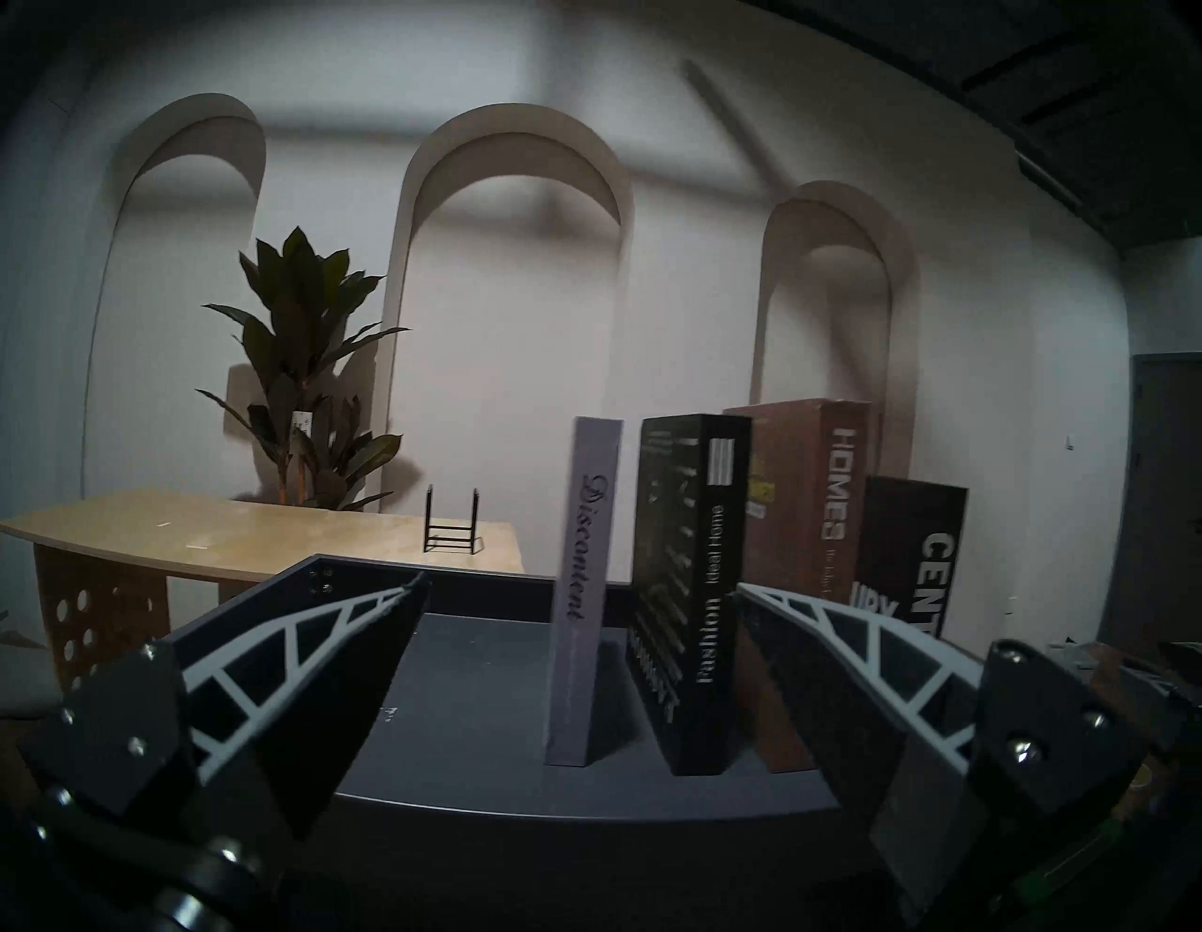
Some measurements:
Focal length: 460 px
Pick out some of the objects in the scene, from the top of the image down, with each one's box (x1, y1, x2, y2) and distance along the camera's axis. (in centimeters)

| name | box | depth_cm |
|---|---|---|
| green potted plant | [197, 227, 408, 510] | 116.0 |
| brown book | [726, 399, 871, 772] | 29.8 |
| black book | [627, 414, 752, 775] | 29.8 |
| white book | [544, 417, 623, 766] | 29.4 |
| black book | [848, 476, 968, 637] | 32.0 |
| black wire stand | [423, 484, 483, 554] | 113.5 |

